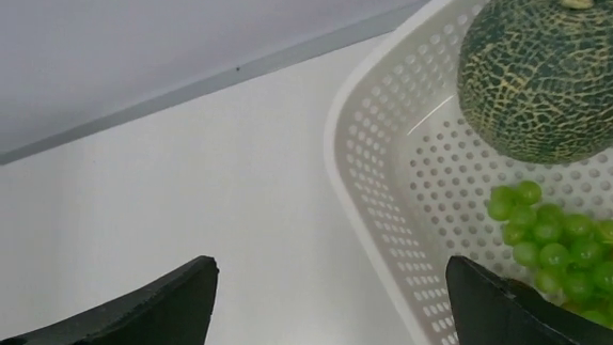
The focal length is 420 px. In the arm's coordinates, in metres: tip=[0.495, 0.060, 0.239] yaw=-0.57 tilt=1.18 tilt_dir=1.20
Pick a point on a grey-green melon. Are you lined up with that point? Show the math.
Grey-green melon: at (561, 66)
Going straight down, the gripper lands at: (440, 292)
Gap right in the image ≈ 0.091 m
Gap up in the image ≈ 0.110 m
Image right, in the arm's axes = (cos(yaw), sin(yaw)) = (cos(-0.57), sin(-0.57)) = (0.842, -0.540)
Image up, in the arm's axes = (-sin(yaw), cos(yaw)) = (0.540, 0.842)
Move = gap right × image right + gap up × image up = 0.091 × (0.842, -0.540) + 0.110 × (0.540, 0.842) = (0.136, 0.043) m
Goal = tip + move = (0.495, 0.060) + (0.136, 0.043) = (0.631, 0.103) m
Length of the move = √(0.136² + 0.043²) = 0.143 m
Lined up (within 0.02 m)? 0.143 ≥ 0.02, so no
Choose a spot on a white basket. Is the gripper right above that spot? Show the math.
White basket: at (374, 205)
Going straight down, the gripper lands at: (440, 292)
Gap right in the image ≈ -0.042 m
Gap up in the image ≈ 0.066 m
Image right, in the arm's axes = (cos(yaw), sin(yaw)) = (cos(-0.57), sin(-0.57)) = (0.842, -0.540)
Image up, in the arm's axes = (-sin(yaw), cos(yaw)) = (0.540, 0.842)
Move = gap right × image right + gap up × image up = -0.042 × (0.842, -0.540) + 0.066 × (0.540, 0.842) = (0.000, 0.078) m
Goal = tip + move = (0.495, 0.060) + (0.000, 0.078) = (0.495, 0.138) m
Length of the move = √(0.000² + 0.078²) = 0.078 m
Lined up (within 0.02 m)? 0.078 ≥ 0.02, so no
